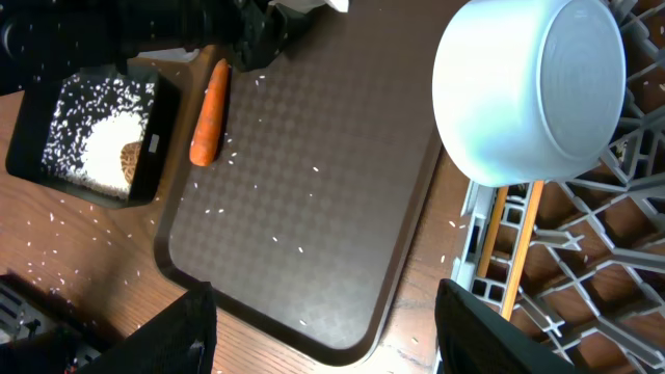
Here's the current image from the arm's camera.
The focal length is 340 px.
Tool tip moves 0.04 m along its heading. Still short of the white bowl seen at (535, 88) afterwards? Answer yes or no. Yes
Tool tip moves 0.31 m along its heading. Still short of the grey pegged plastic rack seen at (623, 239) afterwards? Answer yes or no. No
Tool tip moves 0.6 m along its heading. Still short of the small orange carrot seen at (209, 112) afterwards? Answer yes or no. No
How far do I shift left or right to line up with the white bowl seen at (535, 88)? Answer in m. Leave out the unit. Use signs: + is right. +0.098
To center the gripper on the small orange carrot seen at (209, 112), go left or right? left
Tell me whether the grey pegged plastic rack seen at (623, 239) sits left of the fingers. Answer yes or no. No
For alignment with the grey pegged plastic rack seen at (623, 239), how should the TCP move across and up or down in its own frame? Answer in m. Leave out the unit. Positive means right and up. (+0.234, -0.079)
